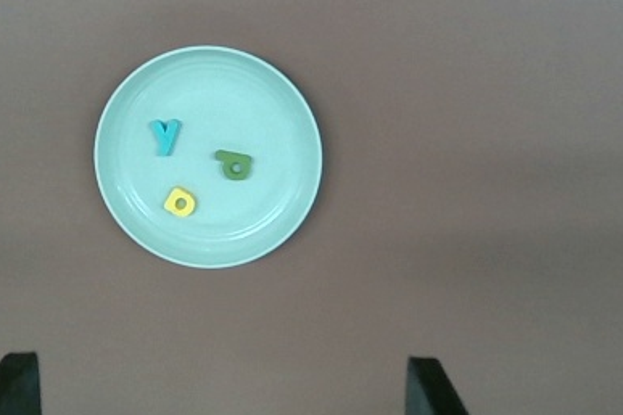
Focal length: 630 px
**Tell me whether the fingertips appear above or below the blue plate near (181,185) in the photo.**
below

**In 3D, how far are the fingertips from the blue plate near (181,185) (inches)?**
around 16.2 inches

